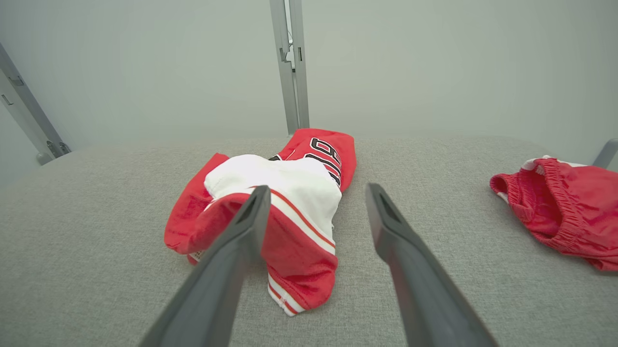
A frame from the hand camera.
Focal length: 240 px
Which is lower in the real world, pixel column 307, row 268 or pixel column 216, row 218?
pixel column 307, row 268
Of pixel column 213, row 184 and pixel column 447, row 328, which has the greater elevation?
pixel column 447, row 328
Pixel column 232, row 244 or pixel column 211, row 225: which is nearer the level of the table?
pixel column 211, row 225
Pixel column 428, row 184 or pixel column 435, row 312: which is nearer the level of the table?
pixel column 428, row 184
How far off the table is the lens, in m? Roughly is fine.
0.21
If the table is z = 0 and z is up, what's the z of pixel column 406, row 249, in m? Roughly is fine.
0.15
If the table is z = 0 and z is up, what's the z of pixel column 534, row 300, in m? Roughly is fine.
0.00
